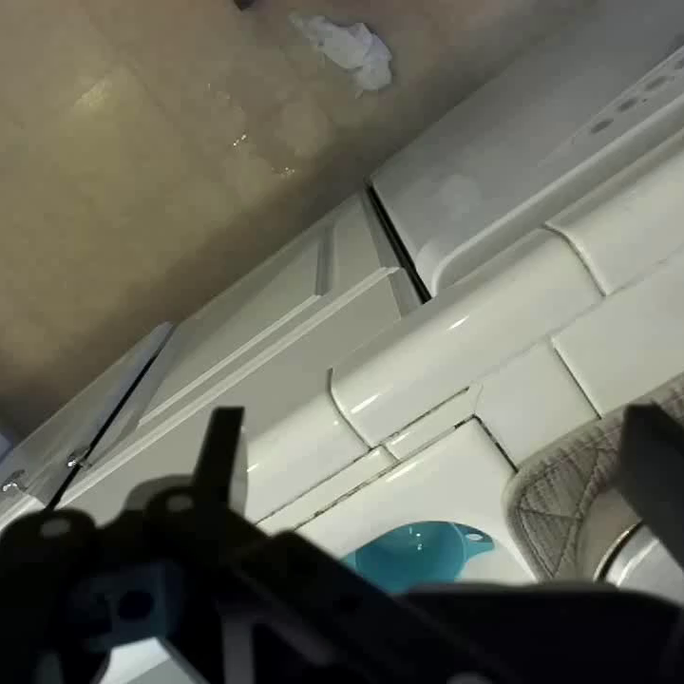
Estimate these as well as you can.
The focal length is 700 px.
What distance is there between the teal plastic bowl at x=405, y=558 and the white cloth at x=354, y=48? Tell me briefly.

Around 0.876 m.

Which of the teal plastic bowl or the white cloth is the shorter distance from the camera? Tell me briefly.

The teal plastic bowl.

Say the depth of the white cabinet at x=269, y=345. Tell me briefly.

0.613 m from the camera.

